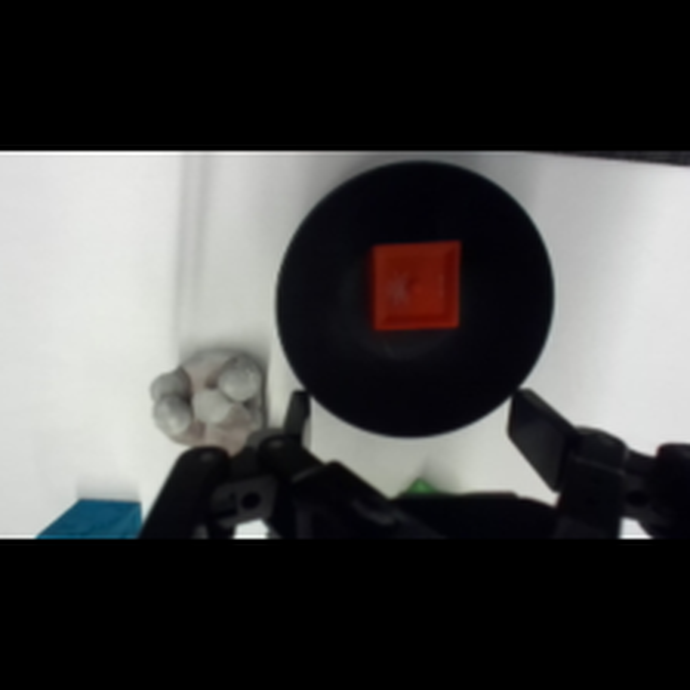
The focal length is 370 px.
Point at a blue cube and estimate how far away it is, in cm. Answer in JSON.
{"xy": [93, 522], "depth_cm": 30.3}
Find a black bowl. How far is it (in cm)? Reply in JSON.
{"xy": [331, 355], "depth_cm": 27.9}
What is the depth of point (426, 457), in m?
0.32
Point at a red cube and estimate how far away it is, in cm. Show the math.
Position in the image: (417, 288)
Edge pixels: (371, 286), (457, 286)
Size in pixels = 457 - 371 = 86 px
Actual size ≈ 5.9 cm
Distance = focal length · actual size / size in pixels = 370 · 5.9 / 86 = 25.4 cm
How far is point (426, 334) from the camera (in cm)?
29.5
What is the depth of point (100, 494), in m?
0.33
